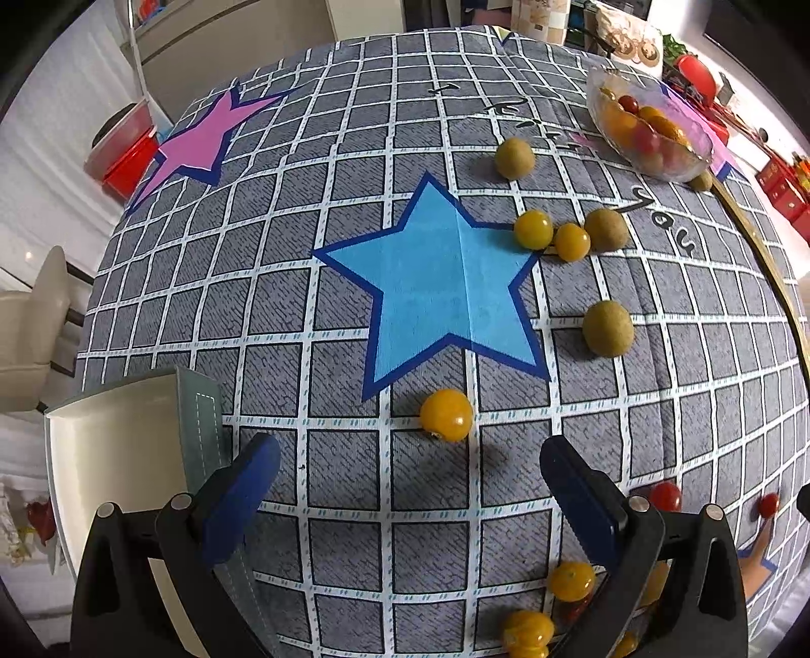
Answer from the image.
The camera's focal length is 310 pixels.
i need the depth for the yellow cherry tomato
Use millimetres. Format: JSON Answer: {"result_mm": 119}
Distance, the yellow cherry tomato at (447,415) to the blue star at (446,289) in millimetres? Format: JSON Answer: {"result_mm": 65}
To grasp the yellow cherry tomato, what opening width is needed in millimetres? Format: JSON Answer: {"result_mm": 22}
Given the blue star and the tabletop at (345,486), return the one closer to the camera. Format: JSON Answer: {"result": "tabletop"}
